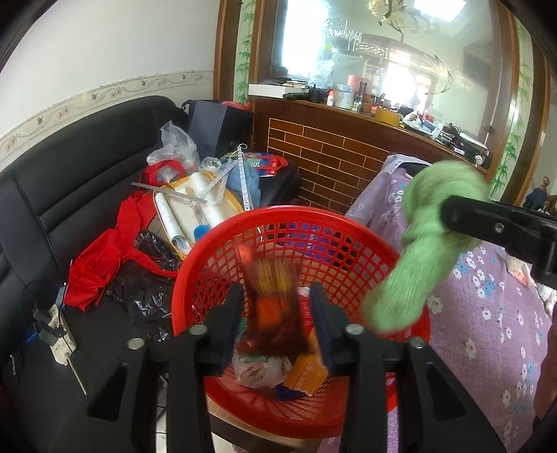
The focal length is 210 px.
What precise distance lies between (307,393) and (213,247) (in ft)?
0.66

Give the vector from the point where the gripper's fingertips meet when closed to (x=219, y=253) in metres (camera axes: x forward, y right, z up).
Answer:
(0.066, -0.054, 0.016)

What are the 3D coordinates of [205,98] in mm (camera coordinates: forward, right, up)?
(1193, -489, 920)

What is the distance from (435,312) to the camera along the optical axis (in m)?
0.17

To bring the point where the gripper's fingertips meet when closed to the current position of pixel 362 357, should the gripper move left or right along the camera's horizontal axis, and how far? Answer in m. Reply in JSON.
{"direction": "right", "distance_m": 0.029}

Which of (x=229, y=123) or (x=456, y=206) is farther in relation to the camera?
(x=229, y=123)

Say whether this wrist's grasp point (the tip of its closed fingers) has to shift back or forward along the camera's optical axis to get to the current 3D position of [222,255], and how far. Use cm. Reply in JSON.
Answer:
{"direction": "forward", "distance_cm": 5.8}

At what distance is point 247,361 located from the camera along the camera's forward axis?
18.2 cm

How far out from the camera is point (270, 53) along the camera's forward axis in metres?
0.84

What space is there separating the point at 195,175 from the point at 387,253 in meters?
0.69

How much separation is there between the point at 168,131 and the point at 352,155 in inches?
30.39

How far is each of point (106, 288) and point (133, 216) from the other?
0.913 ft

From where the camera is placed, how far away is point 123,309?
43.5 centimetres

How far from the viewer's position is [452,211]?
8.8 centimetres

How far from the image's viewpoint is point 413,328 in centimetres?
14.2

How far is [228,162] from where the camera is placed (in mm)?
875

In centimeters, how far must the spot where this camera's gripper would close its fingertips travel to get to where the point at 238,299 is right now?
3.1

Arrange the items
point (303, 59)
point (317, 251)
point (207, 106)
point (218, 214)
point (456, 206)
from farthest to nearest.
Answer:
point (303, 59)
point (207, 106)
point (218, 214)
point (317, 251)
point (456, 206)

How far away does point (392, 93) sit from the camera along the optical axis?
2.377 feet

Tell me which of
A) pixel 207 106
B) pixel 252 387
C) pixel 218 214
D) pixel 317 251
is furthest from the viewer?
pixel 207 106

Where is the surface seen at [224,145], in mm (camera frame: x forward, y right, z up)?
(911, -243, 404)

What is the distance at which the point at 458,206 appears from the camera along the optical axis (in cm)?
8.5

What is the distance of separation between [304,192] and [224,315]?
1.02m

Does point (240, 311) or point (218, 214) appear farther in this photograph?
point (218, 214)

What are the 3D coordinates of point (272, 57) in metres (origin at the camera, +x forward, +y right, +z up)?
(0.864, -0.028, 0.939)

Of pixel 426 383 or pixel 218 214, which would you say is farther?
pixel 218 214

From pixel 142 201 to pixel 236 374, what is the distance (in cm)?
71.5
